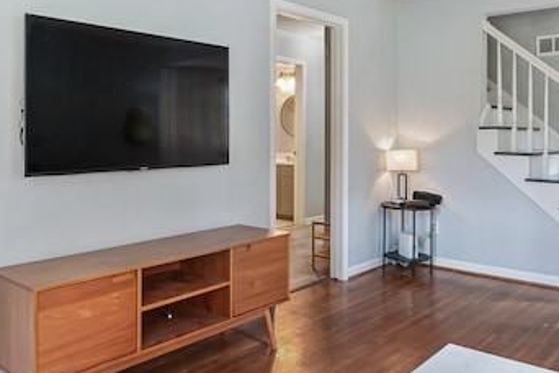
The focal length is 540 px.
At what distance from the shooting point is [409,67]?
5.15 metres

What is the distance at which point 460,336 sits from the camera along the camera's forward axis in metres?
3.35

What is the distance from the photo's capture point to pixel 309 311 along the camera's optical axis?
3795mm

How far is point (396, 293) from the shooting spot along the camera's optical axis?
13.9ft

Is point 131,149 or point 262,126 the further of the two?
point 262,126

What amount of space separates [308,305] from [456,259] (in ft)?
5.79

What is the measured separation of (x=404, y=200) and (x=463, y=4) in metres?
1.82

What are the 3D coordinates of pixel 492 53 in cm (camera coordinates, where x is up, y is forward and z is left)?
(131, 537, -209)

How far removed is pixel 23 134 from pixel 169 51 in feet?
2.99

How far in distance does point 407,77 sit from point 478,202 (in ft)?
4.36

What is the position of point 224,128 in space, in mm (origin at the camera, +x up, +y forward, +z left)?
(360, 3323, 344)

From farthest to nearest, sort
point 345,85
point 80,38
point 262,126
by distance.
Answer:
point 345,85, point 262,126, point 80,38

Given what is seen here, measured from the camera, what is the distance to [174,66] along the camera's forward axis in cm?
295

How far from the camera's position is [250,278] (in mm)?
2982

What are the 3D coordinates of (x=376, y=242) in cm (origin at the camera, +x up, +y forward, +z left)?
(-52, 503, -90)

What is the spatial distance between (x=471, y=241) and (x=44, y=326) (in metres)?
3.87

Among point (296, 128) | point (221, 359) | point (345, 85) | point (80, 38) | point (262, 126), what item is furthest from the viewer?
point (296, 128)

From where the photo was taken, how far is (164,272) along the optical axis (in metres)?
3.01

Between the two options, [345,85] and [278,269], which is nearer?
[278,269]

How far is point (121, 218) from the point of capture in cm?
287

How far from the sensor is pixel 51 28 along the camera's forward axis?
2.38m

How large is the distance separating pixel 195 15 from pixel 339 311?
2.20m
